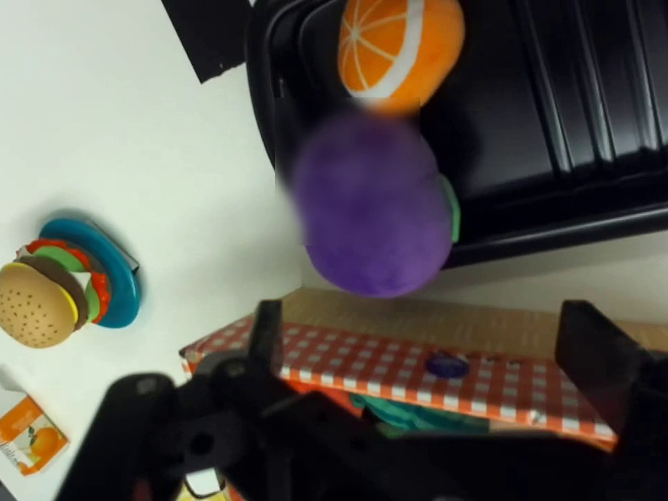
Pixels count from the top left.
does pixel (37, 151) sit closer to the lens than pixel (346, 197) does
no
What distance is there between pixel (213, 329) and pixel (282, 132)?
Close to 7.6 inches.
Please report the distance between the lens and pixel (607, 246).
I'd estimate 10.0 inches.
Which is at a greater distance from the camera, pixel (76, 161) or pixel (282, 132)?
Pixel (76, 161) lies farther out.
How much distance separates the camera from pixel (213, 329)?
It's 15.3 inches away.
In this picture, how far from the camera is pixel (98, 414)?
Roughly 3.9 inches from the viewpoint.
